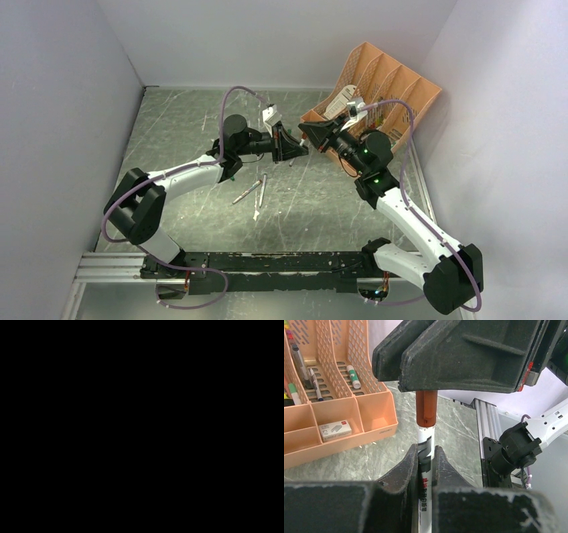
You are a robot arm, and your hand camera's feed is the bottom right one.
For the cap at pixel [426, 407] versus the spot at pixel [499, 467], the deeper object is the spot at pixel [499, 467].
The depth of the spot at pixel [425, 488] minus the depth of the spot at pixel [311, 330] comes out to -394 millimetres.
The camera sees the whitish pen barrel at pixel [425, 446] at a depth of 110 millimetres.
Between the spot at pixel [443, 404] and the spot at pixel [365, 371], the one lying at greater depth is the spot at pixel [443, 404].
